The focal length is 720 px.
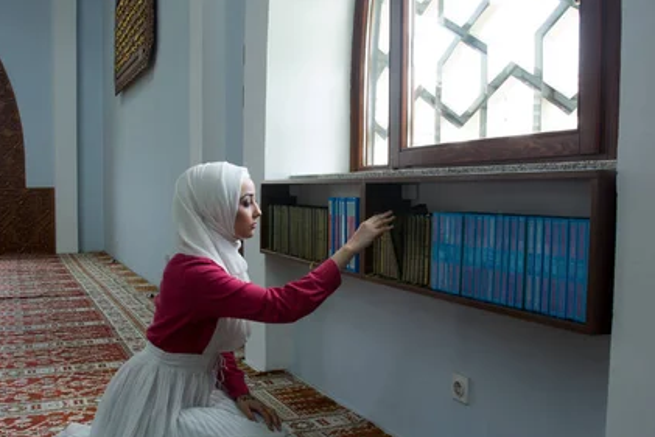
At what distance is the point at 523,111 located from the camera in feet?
7.06

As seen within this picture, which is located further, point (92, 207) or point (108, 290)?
point (92, 207)

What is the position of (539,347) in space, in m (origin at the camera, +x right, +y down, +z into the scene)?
(0.55, 0.34, 1.87)

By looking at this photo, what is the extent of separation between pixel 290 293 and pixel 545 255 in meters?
0.68

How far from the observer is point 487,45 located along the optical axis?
2343 millimetres

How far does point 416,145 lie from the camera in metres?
2.72

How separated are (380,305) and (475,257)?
2.75ft

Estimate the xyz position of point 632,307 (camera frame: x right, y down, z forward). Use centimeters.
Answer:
(58, 17, 136)

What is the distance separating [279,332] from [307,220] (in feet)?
2.62

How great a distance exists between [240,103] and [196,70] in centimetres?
66

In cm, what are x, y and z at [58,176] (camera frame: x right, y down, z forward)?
(-325, -50, 882)

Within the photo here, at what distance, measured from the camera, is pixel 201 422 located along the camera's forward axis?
2.09 m

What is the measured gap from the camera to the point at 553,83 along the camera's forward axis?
2.03 meters

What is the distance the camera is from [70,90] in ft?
29.0

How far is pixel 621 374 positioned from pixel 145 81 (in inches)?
223

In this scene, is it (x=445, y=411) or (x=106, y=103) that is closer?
(x=445, y=411)

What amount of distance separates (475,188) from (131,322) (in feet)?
10.2

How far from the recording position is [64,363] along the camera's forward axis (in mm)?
3579

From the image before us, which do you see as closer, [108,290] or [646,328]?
[646,328]

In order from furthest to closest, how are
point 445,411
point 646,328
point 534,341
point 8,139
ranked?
point 8,139, point 445,411, point 534,341, point 646,328

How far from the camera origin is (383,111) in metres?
3.05

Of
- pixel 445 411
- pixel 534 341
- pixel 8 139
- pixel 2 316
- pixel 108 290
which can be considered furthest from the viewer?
pixel 8 139

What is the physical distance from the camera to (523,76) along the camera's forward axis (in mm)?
2159
